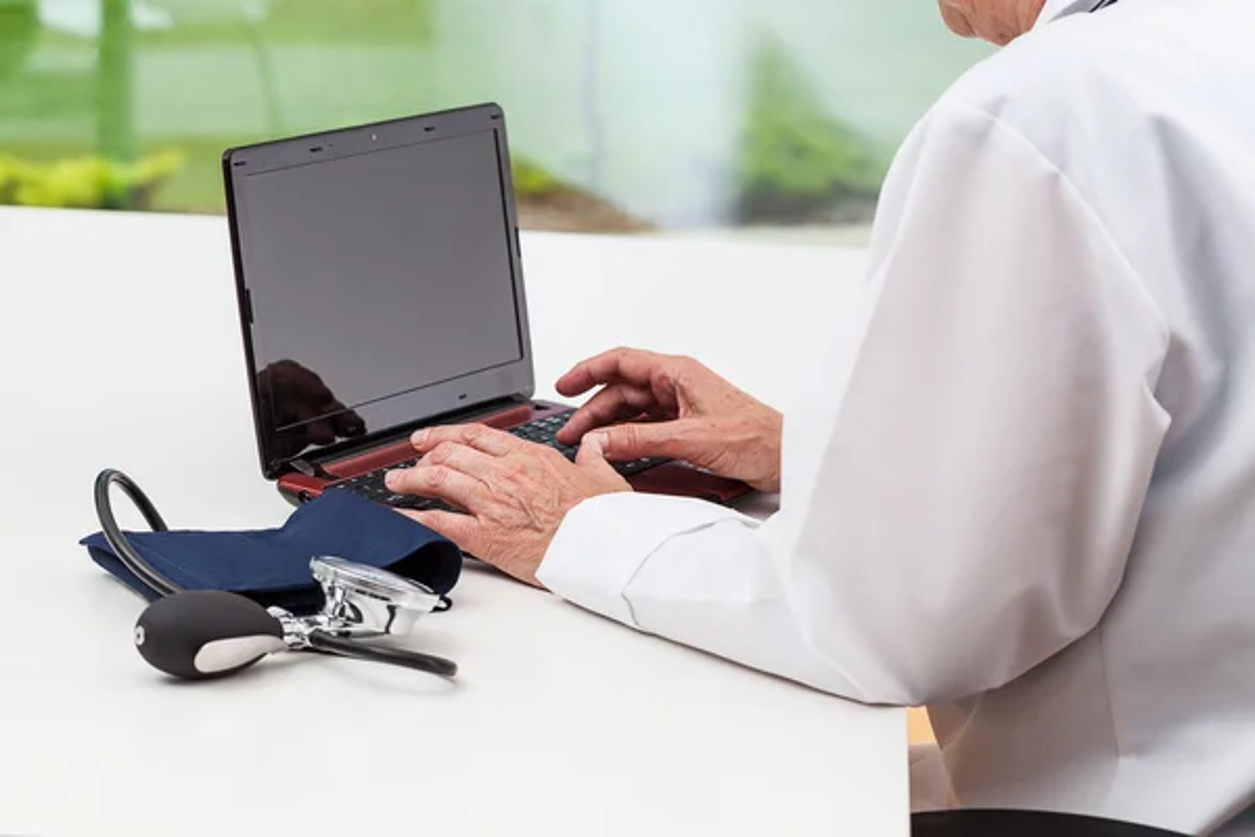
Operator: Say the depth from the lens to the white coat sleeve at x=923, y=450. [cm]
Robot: About 143.5 cm
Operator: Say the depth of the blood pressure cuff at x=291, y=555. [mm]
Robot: About 1600 mm
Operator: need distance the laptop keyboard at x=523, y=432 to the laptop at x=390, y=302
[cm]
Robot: About 13.4 cm
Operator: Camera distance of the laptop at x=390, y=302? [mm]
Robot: About 1906 mm
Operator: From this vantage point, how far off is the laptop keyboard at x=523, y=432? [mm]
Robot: About 1929 mm
